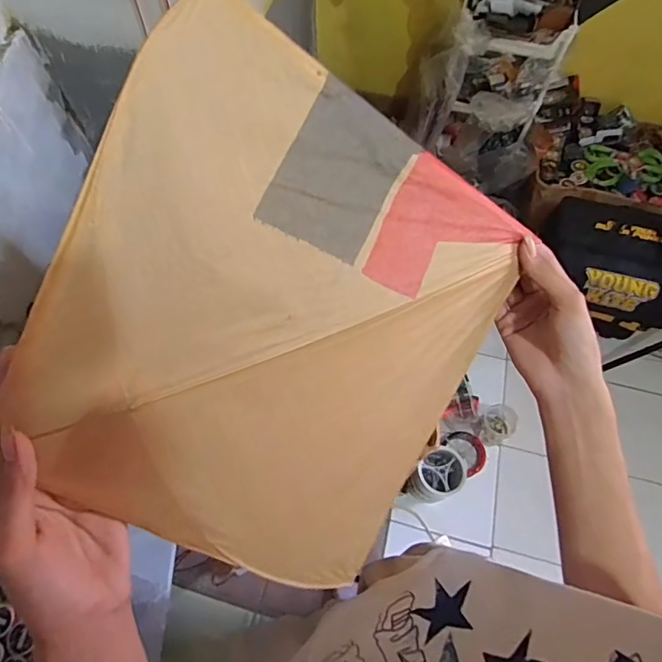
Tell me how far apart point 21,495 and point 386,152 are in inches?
12.05

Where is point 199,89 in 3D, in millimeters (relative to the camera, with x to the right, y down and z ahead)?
(-73, -134, 260)

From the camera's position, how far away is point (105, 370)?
28.5 cm

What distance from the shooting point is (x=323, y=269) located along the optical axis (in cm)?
33.1

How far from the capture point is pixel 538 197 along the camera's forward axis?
1635 millimetres

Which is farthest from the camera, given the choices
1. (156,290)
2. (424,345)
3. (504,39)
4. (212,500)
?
(504,39)

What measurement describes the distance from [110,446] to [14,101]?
49.29 inches

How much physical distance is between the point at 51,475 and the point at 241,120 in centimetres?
24.0

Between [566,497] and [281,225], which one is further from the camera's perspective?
[566,497]

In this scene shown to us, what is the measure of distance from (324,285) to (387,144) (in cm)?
10.7

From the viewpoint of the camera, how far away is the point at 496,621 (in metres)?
0.42

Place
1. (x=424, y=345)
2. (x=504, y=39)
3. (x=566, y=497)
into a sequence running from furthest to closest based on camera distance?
1. (x=504, y=39)
2. (x=566, y=497)
3. (x=424, y=345)

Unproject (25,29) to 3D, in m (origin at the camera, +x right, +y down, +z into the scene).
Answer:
(-0.771, -0.762, 1.163)

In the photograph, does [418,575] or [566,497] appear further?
[418,575]

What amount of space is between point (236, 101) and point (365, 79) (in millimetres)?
1793

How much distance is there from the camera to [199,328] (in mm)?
302

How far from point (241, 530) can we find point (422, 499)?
125.8 cm

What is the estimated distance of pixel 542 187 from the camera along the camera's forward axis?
1636mm

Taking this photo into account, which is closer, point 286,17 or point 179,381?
point 179,381

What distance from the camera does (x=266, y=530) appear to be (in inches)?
15.04

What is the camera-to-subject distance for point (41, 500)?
0.31 metres

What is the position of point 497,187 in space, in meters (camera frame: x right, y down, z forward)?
(0.590, -0.516, 1.725)

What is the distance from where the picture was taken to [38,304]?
0.26 meters
